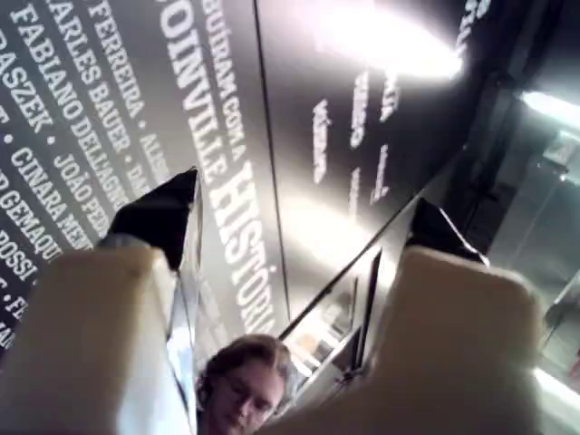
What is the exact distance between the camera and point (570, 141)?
5.440 ft
